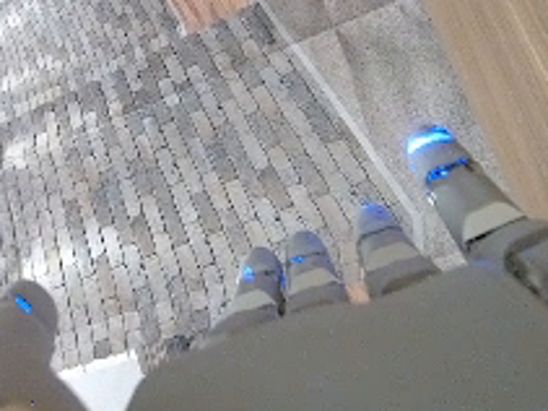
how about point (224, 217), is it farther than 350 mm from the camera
Yes
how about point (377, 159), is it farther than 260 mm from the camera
Yes
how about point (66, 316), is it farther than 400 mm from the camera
Yes
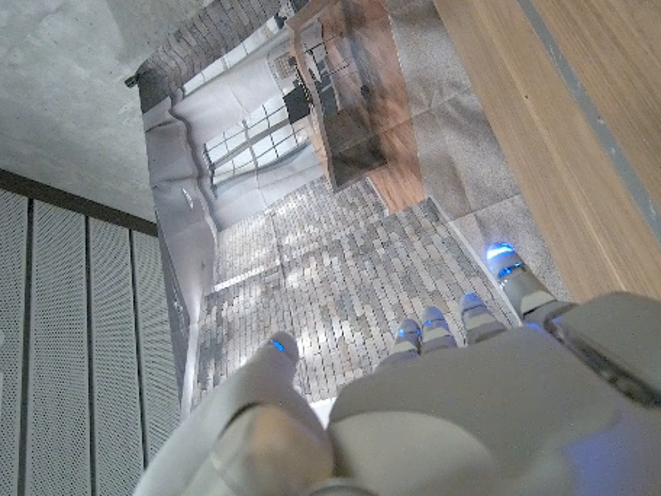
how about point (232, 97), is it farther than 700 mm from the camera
Yes
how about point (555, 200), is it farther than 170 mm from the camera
Yes
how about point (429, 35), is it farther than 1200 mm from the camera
No
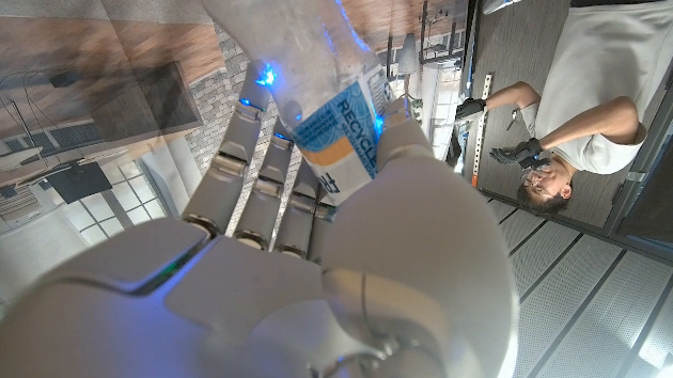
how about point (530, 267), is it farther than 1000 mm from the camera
Yes
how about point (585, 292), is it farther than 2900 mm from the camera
No
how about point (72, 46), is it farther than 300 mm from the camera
Yes
